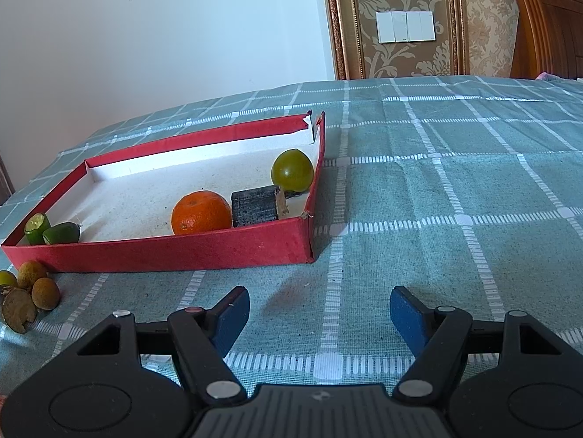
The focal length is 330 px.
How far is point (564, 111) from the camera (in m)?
0.398
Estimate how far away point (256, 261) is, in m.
0.203
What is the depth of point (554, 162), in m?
0.269
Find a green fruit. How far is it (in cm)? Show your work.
Location: (293, 170)
Endpoints: (290, 190), (295, 149)
Size in the image = √((295 − 290)² + (190 − 149)²) = 41 px
True size ≈ 3.4 cm
Distance = focal length × true size ÷ size in the image = 330 × 3.4 ÷ 41 = 27.4 cm
